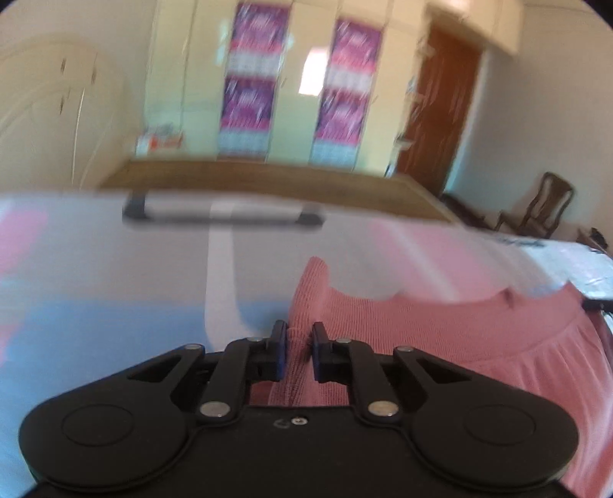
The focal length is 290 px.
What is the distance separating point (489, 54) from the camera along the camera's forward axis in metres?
2.111

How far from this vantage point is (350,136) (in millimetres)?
2276

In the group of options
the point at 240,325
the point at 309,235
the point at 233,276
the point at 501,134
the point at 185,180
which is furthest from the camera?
the point at 501,134

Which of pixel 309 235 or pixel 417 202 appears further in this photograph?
pixel 417 202

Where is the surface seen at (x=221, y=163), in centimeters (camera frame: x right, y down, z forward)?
(-49.9, -59.0, 163.7)

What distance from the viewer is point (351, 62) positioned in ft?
6.195

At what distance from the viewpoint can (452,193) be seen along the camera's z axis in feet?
10.545

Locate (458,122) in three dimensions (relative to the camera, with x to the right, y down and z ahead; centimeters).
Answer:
(184.5, -162.2, 271.7)

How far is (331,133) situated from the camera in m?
2.236

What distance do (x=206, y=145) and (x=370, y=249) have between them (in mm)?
2146

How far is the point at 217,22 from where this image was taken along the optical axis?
58.95 inches

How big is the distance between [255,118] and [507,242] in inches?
81.69

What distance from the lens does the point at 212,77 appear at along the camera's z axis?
1769mm

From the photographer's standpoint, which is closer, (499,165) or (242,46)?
(242,46)

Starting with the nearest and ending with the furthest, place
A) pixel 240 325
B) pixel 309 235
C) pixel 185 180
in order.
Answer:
pixel 240 325 < pixel 309 235 < pixel 185 180

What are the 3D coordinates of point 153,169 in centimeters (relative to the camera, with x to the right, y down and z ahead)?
(-87.1, -52.4, 144.6)

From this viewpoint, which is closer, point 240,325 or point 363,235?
point 240,325

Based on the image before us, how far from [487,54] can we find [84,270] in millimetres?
3876

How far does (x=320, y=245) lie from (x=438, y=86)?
318.6 centimetres

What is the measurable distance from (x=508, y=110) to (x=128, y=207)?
3.377 metres

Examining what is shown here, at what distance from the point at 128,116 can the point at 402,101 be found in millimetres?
2197

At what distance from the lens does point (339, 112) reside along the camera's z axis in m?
2.141

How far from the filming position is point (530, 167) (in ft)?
6.561
